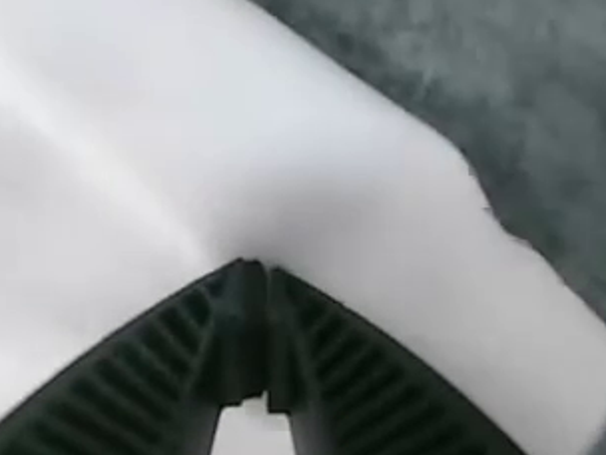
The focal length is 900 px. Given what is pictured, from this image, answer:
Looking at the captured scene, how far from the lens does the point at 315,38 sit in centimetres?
11.1

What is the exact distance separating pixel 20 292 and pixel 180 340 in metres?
0.03

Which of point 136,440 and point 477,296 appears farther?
point 477,296

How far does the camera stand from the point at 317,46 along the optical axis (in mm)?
112

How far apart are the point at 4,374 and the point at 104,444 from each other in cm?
3.9

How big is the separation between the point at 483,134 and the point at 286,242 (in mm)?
30

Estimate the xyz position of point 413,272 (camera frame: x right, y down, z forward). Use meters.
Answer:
(0.015, 0.006, 0.121)

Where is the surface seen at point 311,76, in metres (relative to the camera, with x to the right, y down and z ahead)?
(0.001, -0.019, 0.113)

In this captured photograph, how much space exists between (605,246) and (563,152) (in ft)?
0.05

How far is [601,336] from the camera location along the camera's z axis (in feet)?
0.42

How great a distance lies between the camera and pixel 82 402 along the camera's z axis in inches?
3.94

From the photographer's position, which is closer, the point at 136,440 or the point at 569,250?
the point at 136,440

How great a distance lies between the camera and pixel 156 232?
120 millimetres

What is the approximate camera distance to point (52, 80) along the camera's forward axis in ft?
0.37

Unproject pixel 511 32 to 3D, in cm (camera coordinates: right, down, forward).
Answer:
(2.7, -2.5, 11.2)

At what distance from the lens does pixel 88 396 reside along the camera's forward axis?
101 millimetres

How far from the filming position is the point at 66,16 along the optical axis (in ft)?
0.36

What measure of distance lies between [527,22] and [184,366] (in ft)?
0.20

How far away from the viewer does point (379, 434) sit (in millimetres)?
97

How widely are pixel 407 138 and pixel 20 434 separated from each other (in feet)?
0.19
